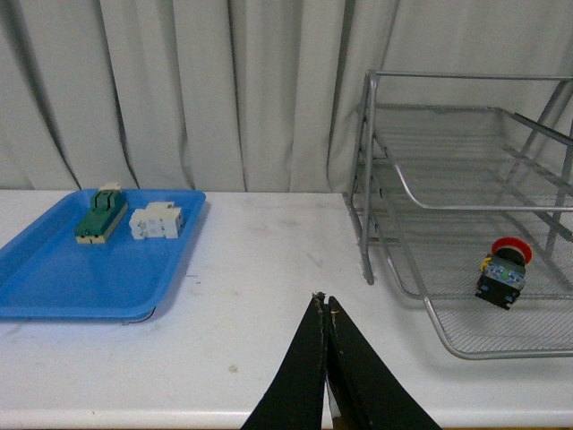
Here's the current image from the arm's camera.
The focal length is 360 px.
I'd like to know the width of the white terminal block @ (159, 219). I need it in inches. Approx. 3.3 inches.
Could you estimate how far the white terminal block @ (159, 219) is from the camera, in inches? Approx. 23.3 inches.
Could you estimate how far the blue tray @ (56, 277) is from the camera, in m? Approx. 0.522 meters.
